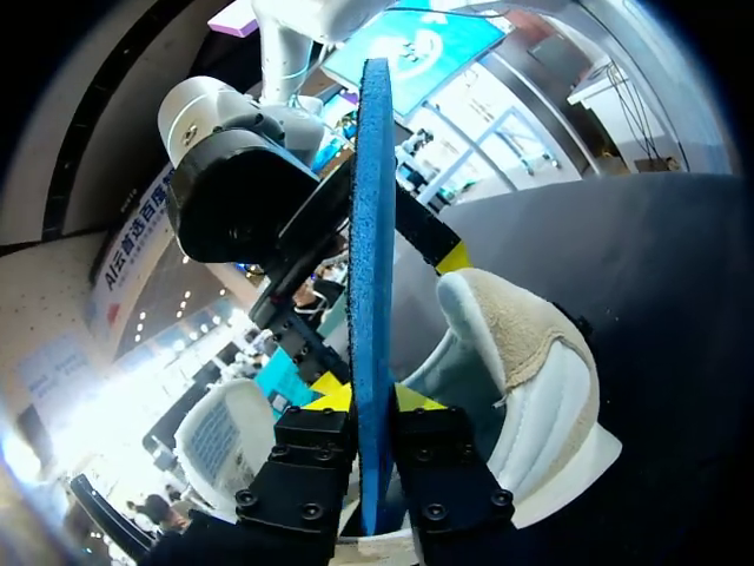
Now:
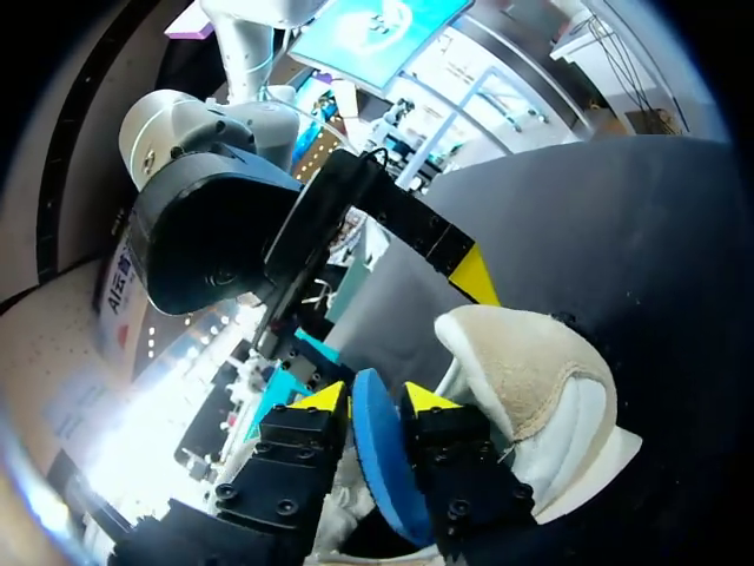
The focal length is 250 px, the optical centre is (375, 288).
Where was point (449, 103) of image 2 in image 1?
[467, 139]
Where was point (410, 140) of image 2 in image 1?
[425, 172]
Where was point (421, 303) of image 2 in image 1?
[410, 317]
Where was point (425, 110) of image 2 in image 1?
[443, 143]
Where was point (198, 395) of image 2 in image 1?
[177, 387]
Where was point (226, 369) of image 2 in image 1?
[210, 368]
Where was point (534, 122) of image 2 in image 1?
[547, 166]
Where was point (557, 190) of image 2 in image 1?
[554, 220]
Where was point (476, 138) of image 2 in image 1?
[489, 177]
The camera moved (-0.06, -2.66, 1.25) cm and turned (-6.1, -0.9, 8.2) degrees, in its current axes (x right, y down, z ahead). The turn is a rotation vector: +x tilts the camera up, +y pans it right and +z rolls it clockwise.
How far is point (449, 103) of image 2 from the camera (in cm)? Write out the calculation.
Match in image 1: (467, 139)
Lens distortion: too large to triangulate
Depth by eye ≈ 106.4 cm
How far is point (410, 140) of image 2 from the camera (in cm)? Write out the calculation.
Match in image 1: (425, 172)
Lens distortion: too large to triangulate
Depth by eye ≈ 277.2 cm
